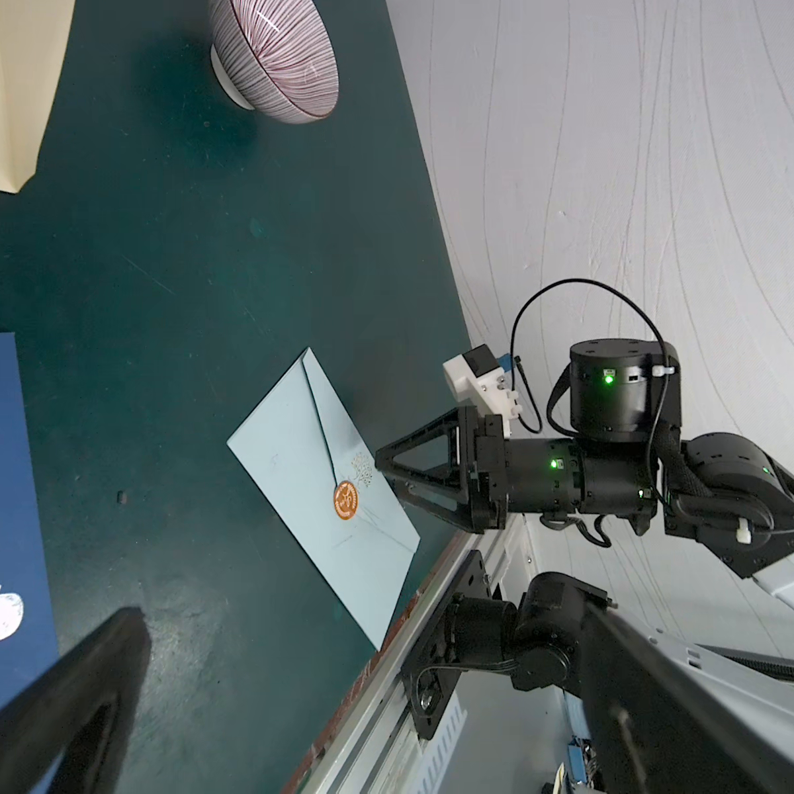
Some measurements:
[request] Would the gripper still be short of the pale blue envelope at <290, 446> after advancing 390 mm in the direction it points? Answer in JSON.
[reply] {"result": false}
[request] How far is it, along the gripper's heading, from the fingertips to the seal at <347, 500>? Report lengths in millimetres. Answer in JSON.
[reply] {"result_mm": 228}
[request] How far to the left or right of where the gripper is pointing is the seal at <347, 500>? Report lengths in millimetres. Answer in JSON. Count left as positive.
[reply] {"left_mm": 17}
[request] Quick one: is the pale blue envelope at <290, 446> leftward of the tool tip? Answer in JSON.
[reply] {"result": true}
